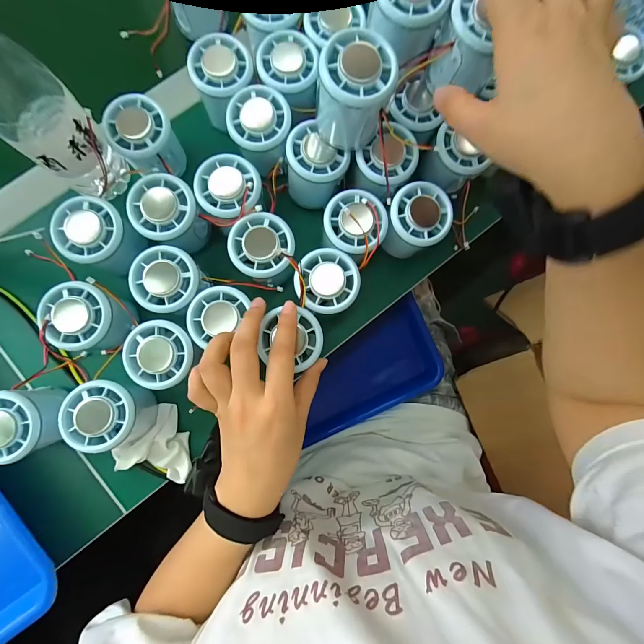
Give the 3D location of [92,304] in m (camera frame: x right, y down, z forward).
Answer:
(-0.192, -0.013, 0.267)

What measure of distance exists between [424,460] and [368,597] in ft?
0.677

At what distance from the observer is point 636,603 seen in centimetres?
16.1

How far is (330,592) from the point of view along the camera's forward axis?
0.685ft

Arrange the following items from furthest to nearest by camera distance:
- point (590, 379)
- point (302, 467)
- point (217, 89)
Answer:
point (302, 467), point (217, 89), point (590, 379)

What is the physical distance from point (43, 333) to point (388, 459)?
382 mm

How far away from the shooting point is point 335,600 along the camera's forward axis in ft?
0.666

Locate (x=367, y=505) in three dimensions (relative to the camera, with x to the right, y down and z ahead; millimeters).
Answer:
(47, 190, 321)

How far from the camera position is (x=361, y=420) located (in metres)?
0.439

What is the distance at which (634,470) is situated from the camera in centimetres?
20.6

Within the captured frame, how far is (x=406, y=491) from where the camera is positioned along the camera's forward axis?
0.316 meters

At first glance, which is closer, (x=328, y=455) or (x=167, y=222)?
(x=167, y=222)

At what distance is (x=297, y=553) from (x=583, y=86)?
0.343m

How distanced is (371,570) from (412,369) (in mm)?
268

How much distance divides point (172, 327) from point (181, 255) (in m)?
0.062

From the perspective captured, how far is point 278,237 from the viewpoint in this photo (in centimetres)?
28.7

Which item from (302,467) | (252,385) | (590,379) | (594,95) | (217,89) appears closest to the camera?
(594,95)

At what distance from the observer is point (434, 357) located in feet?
1.487

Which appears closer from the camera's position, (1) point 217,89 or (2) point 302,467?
(1) point 217,89

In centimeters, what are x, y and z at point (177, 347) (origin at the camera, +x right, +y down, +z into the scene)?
(-12.3, 2.3, 27.2)

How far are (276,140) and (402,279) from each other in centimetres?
18.9

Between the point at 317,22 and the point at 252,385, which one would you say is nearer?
the point at 252,385

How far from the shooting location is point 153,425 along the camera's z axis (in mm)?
305
